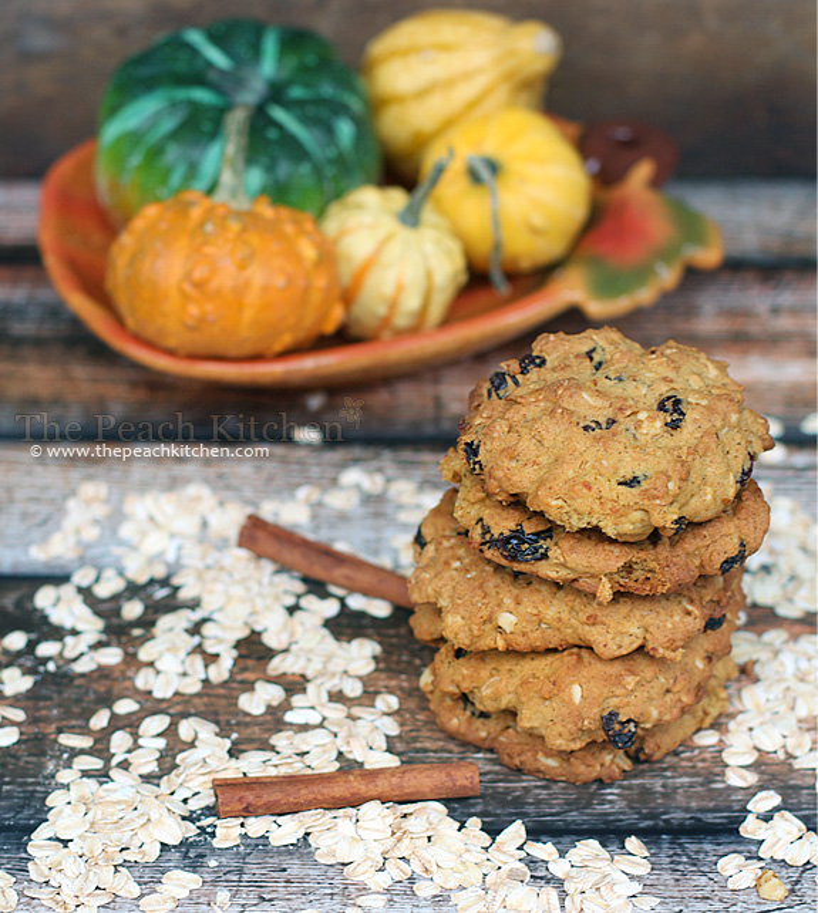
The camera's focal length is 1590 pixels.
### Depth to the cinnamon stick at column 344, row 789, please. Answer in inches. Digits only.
18.9

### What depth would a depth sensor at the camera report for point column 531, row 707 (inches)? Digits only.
18.9

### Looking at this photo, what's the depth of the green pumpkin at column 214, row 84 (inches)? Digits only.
25.5

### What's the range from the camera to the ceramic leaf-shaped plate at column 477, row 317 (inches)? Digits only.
24.9

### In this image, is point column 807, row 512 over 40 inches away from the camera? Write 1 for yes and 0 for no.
0

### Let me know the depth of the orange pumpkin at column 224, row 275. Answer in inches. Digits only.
22.7

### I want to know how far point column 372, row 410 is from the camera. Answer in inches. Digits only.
25.4

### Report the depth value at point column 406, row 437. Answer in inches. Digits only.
24.9

